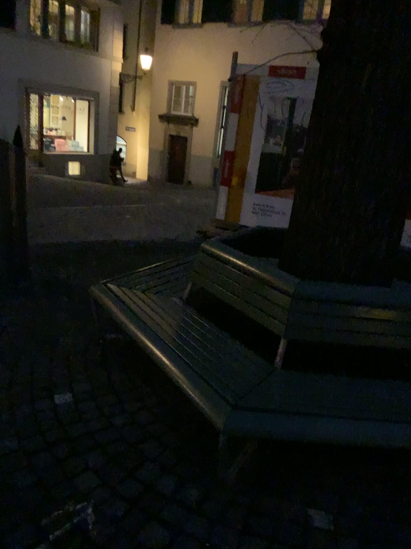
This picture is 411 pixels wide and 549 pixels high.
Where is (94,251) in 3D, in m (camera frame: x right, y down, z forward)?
(-1.16, -0.18, 4.77)

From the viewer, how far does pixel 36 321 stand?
306 centimetres

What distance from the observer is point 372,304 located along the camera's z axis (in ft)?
6.61

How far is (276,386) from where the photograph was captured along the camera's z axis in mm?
1837

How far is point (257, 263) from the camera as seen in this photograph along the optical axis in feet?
7.86

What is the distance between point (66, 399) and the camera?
7.27 feet

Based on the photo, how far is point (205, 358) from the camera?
198 cm

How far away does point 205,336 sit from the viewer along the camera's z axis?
221 cm

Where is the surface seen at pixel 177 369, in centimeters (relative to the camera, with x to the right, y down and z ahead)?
(-11, 41, 186)

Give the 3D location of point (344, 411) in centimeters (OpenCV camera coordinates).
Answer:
(52, 53, 169)

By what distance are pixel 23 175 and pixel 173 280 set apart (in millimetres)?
1523

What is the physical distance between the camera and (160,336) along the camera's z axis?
6.85 ft

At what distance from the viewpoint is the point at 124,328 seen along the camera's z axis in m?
2.27

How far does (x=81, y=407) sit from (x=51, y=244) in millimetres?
2938
